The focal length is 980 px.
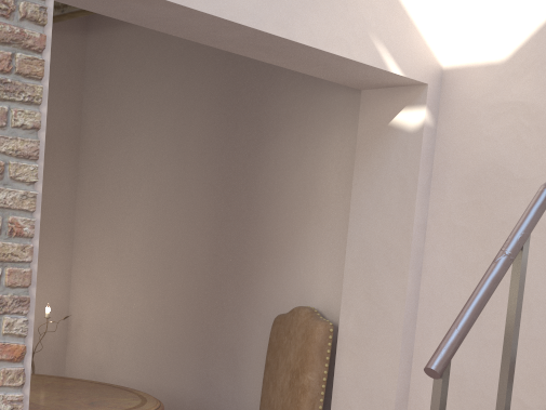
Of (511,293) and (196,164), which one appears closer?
(511,293)

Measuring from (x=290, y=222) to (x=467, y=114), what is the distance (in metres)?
1.14

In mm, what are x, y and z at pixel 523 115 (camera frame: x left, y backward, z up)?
(-1011, -4056, 351)

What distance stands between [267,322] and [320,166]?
2.76 feet

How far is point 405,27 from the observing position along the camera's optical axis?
4.22m

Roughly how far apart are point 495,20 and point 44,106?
2020 millimetres

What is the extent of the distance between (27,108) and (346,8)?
1.46m

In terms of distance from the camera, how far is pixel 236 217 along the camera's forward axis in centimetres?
530

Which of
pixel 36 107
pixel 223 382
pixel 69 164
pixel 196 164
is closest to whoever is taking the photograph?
pixel 36 107

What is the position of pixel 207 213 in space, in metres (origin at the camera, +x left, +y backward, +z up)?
(0.36, -5.49, -0.06)

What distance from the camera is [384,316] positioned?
14.3 ft

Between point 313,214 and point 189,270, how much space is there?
1.00 meters

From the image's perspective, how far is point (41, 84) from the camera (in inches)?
121

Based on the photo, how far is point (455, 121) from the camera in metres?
4.31

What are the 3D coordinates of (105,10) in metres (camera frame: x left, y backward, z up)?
(0.58, -3.62, 0.66)

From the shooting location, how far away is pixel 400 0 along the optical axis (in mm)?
4195

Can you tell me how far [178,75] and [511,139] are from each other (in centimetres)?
233

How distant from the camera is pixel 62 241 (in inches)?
253

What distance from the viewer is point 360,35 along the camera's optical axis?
4.04 metres

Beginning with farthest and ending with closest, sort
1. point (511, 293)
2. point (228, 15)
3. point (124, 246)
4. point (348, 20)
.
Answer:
point (124, 246)
point (348, 20)
point (228, 15)
point (511, 293)

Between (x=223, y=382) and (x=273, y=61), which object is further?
(x=223, y=382)

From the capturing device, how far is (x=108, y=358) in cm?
607

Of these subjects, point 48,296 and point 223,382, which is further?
point 48,296
